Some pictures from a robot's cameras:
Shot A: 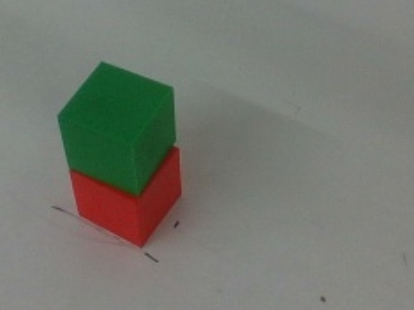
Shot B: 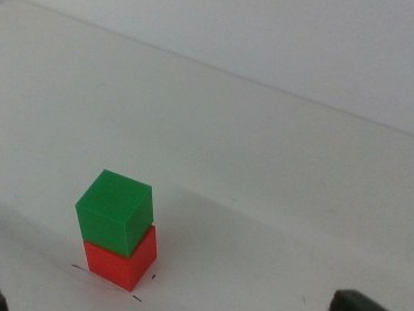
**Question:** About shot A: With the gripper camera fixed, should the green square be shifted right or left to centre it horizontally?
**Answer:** right

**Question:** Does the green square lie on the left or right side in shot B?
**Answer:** left

